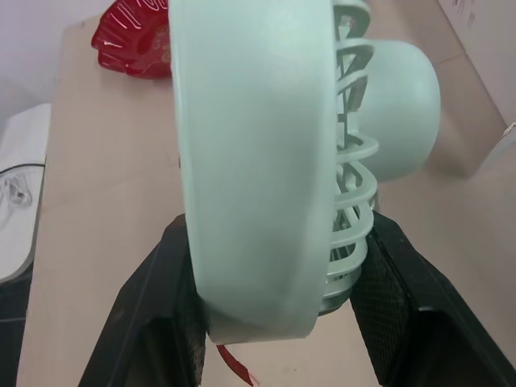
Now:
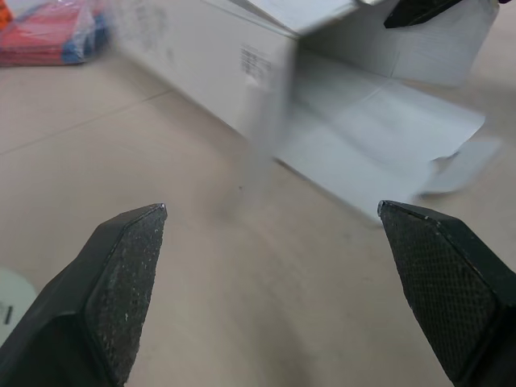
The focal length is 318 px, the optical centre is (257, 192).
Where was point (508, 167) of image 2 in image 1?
out of view
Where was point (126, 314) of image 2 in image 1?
on the gripper
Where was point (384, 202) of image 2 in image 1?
on the gripper
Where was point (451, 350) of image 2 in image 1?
on the gripper
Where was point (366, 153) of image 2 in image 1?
out of view
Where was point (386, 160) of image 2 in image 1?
out of view
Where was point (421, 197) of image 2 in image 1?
out of view
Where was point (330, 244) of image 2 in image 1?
out of view
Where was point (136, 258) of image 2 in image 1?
on the gripper
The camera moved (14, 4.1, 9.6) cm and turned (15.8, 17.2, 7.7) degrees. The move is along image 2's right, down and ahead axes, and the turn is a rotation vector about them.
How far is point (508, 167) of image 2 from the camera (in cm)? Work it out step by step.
Same point in image 1: out of view, so can't triangulate
Depth by eye ≈ 21.5 cm
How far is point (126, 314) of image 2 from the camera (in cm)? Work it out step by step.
Same point in image 1: it moves with the camera, so can't triangulate
Depth by eye ≈ 6.8 cm
